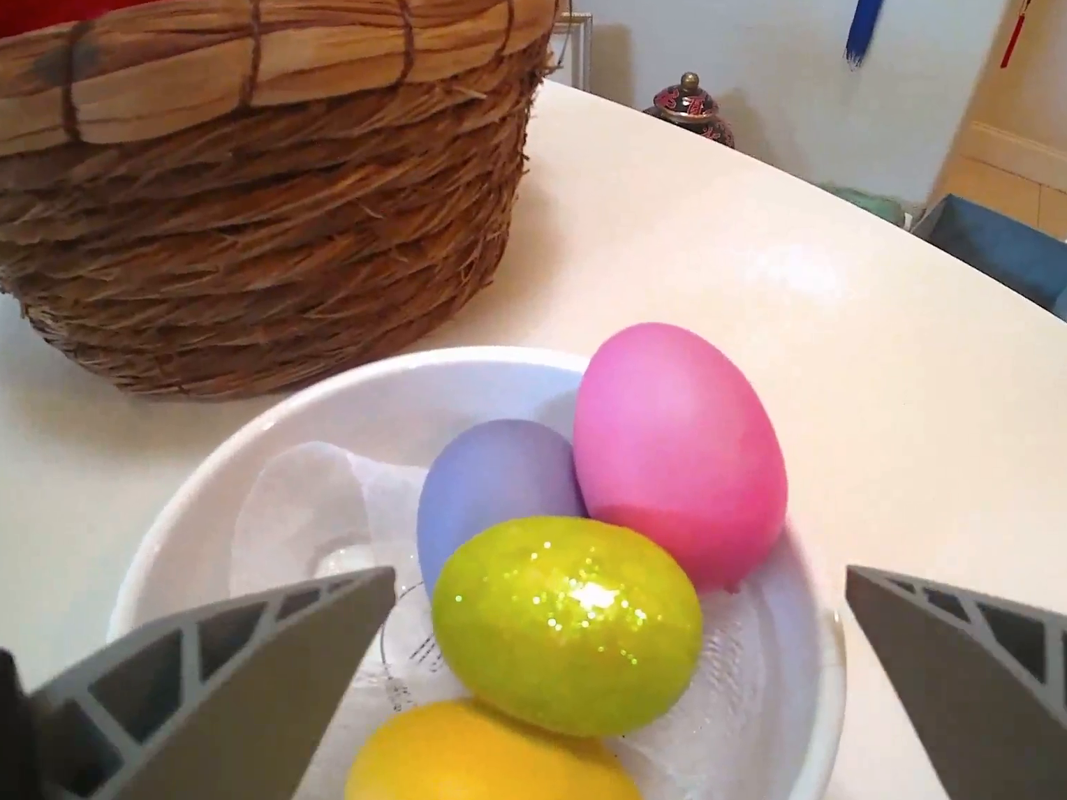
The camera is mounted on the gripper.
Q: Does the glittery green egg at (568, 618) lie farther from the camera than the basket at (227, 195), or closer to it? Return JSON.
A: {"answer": "closer"}
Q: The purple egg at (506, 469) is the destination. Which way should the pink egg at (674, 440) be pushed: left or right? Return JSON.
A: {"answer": "left"}
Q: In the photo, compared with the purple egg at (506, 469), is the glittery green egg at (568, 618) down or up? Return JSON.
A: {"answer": "down"}
